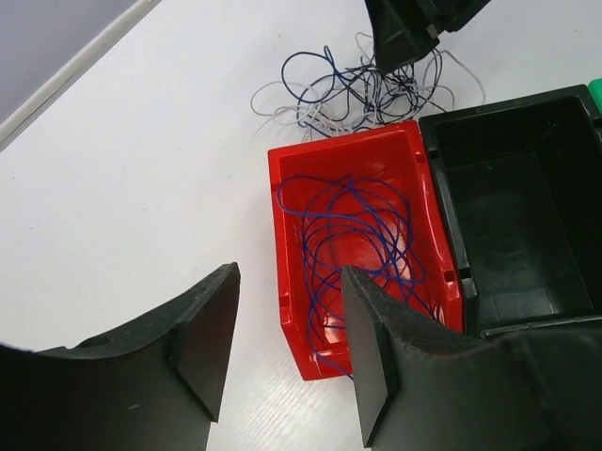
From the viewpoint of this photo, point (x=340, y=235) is 34 cm away.
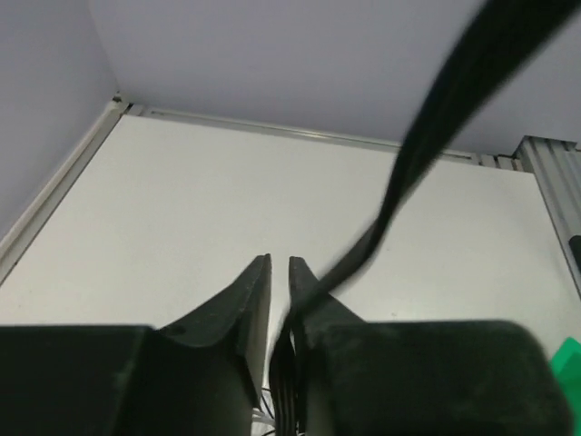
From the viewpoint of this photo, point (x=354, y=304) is 42 cm away.
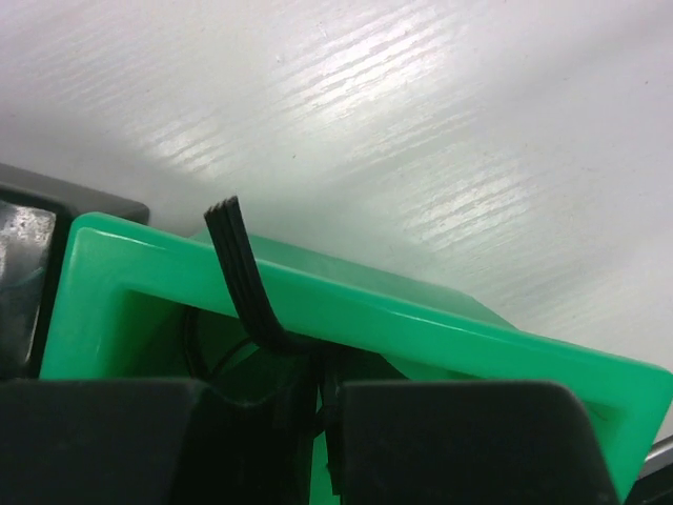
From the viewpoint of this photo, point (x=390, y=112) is 15 cm away.
